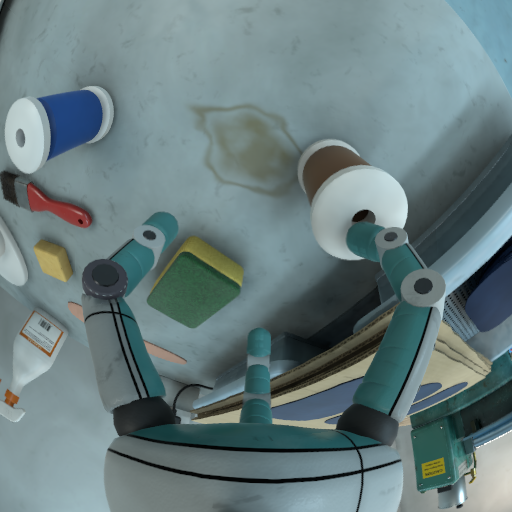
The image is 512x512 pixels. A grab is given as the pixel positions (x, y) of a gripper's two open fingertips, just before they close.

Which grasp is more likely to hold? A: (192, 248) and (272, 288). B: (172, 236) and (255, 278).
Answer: B

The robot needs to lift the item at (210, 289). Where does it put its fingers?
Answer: [[175, 243], [242, 285]]

